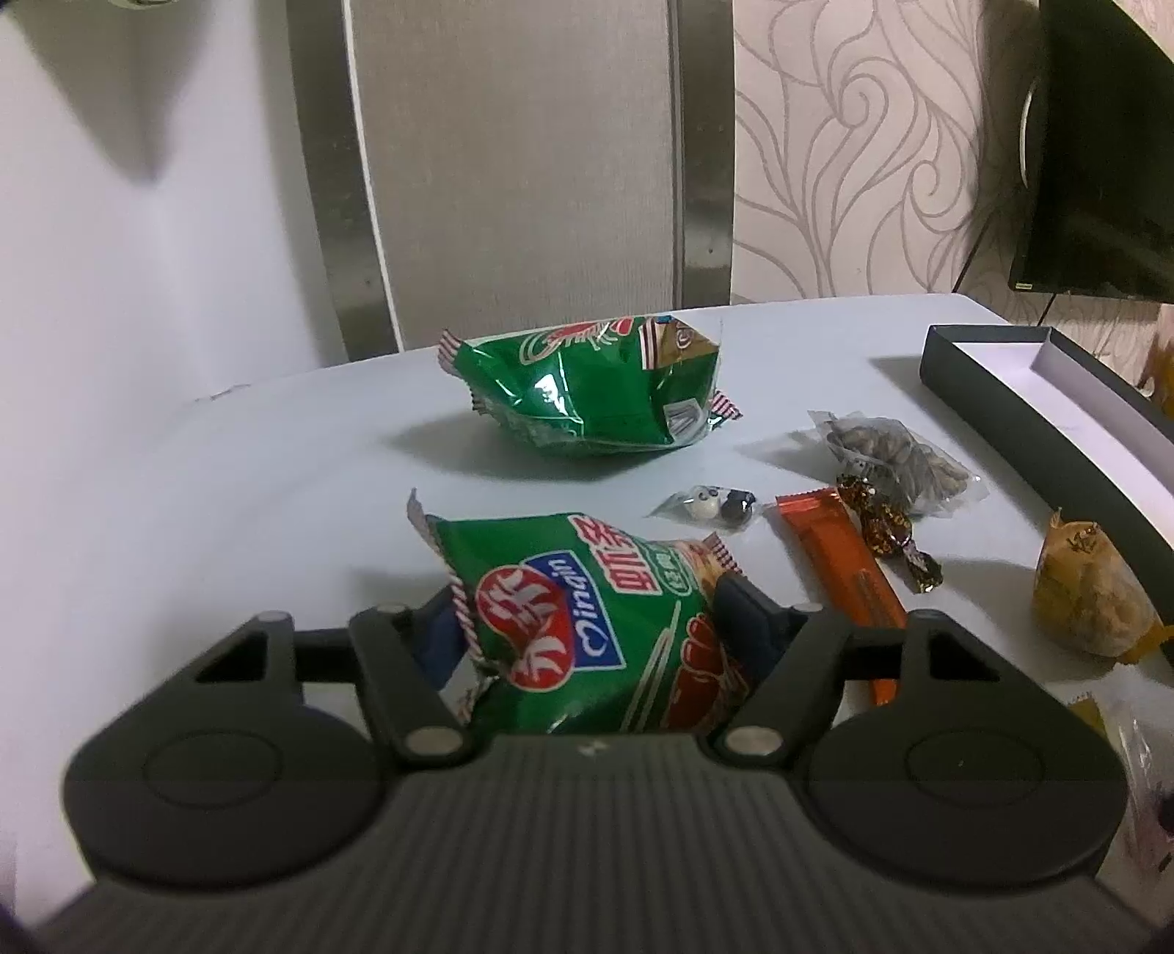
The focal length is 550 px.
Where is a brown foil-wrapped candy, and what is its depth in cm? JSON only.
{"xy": [886, 528], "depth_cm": 22.0}
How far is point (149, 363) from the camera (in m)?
0.389
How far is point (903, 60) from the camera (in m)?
0.441
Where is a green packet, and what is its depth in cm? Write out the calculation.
Position in the image: (613, 385)
Edges: (473, 396), (715, 377)
Span in the image = sqrt((715 - 473)^2 + (396 - 377)^2) = 243 px
Physical span ≈ 10.4 cm
Distance = focal length * physical span / span in the image = 550 * 10.4 / 243 = 23.5 cm
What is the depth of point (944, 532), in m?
0.229
